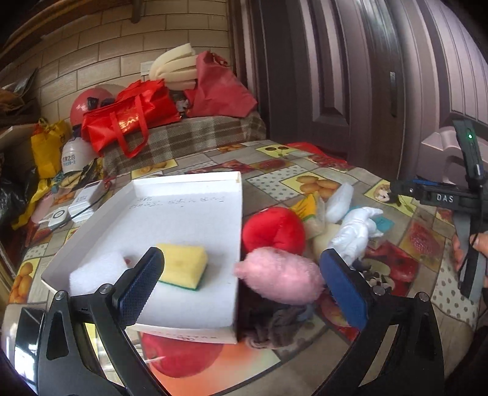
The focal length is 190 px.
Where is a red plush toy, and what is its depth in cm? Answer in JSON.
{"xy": [275, 227], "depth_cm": 17.5}
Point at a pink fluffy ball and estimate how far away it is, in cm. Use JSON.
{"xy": [283, 277], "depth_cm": 12.6}
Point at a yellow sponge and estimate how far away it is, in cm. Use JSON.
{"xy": [185, 263], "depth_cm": 17.2}
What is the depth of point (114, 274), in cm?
16.4
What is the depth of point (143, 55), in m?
0.71
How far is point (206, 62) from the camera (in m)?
0.62
